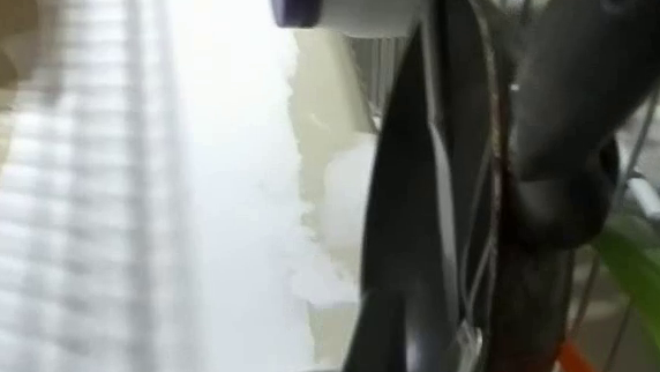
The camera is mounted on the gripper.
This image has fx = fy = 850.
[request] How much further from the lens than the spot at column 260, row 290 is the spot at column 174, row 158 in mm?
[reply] 95 millimeters.
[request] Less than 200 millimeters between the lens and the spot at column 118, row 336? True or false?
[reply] False.
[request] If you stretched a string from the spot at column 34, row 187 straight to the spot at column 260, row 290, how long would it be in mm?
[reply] 183 millimeters.
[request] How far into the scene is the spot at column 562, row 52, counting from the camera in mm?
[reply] 140 millimeters.
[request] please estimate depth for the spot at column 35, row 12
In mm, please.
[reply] 786 millimeters.
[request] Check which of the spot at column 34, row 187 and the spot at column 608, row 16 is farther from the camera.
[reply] The spot at column 34, row 187.
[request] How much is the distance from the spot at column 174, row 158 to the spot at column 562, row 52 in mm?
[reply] 533 millimeters.
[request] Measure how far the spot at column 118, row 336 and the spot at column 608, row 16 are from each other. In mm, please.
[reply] 459 millimeters.
